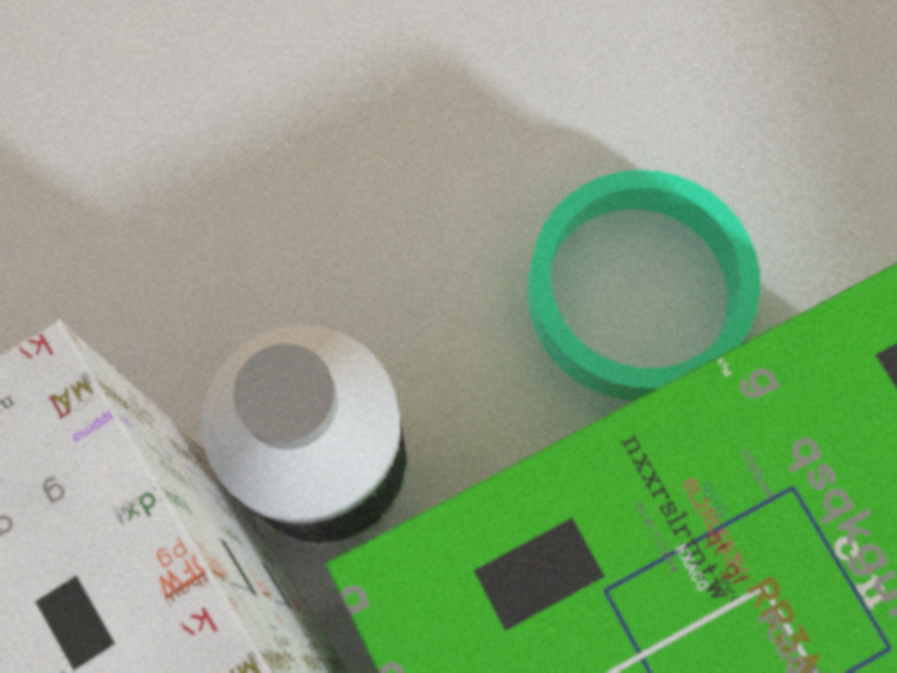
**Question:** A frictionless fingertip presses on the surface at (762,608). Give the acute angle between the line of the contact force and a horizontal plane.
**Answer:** 90 deg

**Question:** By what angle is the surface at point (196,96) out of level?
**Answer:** 0 deg

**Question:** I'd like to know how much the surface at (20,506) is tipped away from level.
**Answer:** 0 deg

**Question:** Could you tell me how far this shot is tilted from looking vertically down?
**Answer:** 15 deg

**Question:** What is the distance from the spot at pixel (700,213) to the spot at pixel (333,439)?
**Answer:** 0.202 m

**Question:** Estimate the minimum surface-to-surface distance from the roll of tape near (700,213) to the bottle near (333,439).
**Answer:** 0.068 m

